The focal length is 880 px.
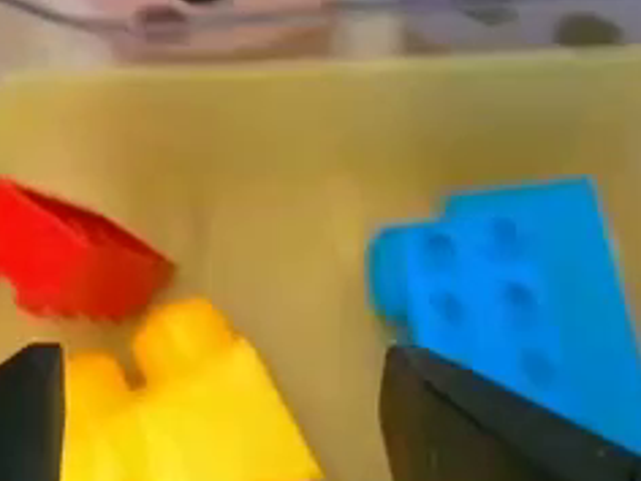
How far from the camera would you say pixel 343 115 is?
226mm

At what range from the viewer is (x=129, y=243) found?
22.7 cm

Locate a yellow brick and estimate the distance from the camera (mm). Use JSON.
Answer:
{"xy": [188, 452], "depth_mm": 212}

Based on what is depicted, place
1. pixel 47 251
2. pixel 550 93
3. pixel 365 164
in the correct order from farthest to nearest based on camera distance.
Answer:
pixel 365 164 > pixel 550 93 > pixel 47 251

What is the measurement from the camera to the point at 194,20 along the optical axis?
25.2 cm

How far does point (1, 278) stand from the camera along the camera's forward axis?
0.717 ft

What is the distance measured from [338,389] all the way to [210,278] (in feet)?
0.159

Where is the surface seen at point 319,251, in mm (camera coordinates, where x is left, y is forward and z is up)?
(1, 261, -3)

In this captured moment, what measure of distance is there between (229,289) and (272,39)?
7.3cm

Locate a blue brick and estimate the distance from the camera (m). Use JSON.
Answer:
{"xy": [528, 294], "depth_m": 0.216}

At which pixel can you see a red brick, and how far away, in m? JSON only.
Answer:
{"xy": [61, 251], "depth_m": 0.197}

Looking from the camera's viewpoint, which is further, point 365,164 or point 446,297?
point 365,164

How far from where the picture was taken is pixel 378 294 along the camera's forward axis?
23.5 cm

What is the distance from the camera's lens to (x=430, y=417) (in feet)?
0.309

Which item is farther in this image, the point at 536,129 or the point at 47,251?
the point at 536,129

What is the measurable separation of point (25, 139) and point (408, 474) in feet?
0.517

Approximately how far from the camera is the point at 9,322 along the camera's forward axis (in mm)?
221

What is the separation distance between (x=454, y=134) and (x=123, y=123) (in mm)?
85

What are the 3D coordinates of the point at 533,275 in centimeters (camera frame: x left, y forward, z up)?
(-4.8, 21.8, -0.8)

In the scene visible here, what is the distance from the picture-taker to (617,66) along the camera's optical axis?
0.213m
